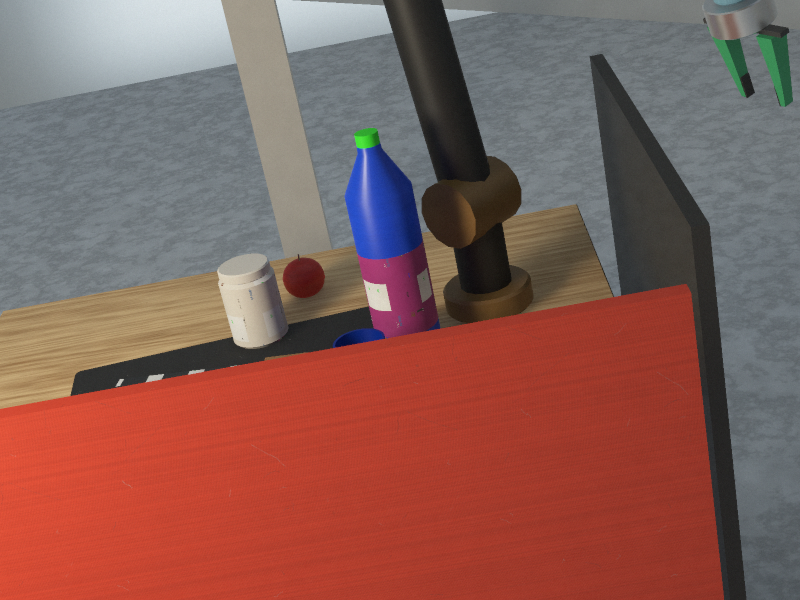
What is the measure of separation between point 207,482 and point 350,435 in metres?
0.150

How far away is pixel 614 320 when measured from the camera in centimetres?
124.1

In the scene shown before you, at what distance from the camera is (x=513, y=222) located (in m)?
2.128

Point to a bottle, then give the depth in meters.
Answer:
(389, 242), 1.690 meters

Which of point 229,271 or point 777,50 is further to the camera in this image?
point 229,271

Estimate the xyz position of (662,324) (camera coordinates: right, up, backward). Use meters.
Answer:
(0.245, -0.023, -1.244)

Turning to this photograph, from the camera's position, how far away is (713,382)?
150.2cm

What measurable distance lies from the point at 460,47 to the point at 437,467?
461.6 centimetres

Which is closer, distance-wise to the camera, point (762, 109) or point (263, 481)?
point (263, 481)

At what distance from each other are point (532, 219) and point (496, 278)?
325 millimetres

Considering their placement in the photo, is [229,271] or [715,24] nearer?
[715,24]

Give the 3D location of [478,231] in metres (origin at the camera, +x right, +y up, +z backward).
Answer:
(0.104, 0.091, -1.763)

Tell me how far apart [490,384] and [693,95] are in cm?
355.3

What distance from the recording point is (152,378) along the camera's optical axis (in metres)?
1.846

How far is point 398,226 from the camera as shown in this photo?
1.685 meters

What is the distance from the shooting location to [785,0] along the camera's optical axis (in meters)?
5.044

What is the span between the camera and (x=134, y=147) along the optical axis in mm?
5325

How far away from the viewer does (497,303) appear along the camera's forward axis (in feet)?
5.939
